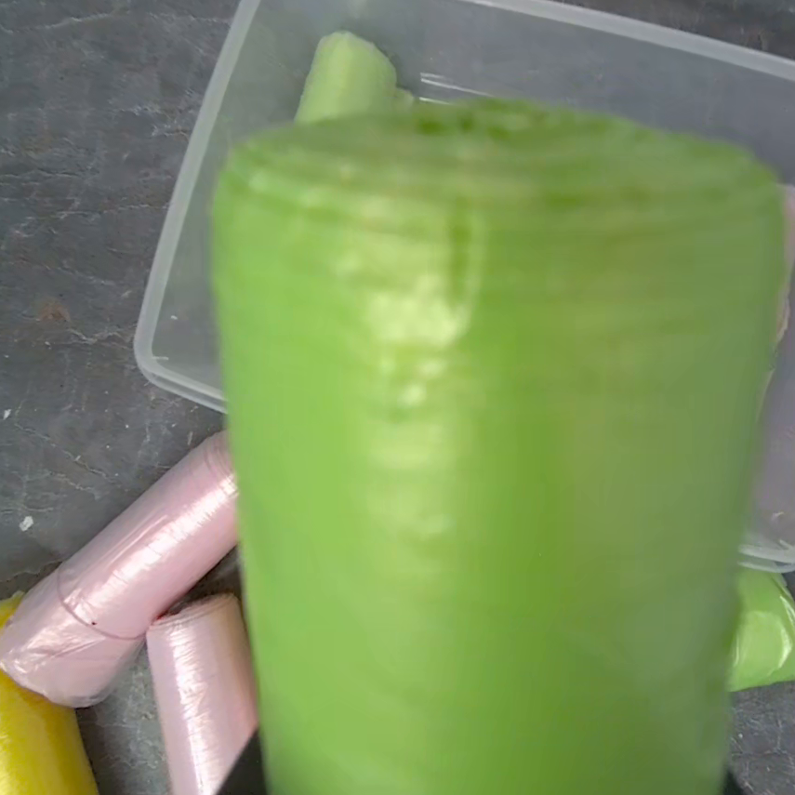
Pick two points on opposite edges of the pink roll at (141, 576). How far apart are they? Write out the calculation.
Physical size ≈ 4.8 cm
Edge pixels: (95, 537), (172, 603)
Size in the image = √((172 − 95)² + (603 − 537)²) = 101 px
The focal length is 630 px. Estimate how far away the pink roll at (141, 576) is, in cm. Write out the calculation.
Depth = focal length × physical size ÷ size in the image = 630 × 4.8 ÷ 101 = 29.9 cm
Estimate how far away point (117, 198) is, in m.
0.379
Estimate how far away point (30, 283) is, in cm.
37.4
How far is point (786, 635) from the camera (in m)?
0.283
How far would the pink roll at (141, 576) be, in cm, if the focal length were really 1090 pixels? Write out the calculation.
Depth = focal length × physical size ÷ size in the image = 1090 × 4.8 ÷ 101 = 51.8 cm
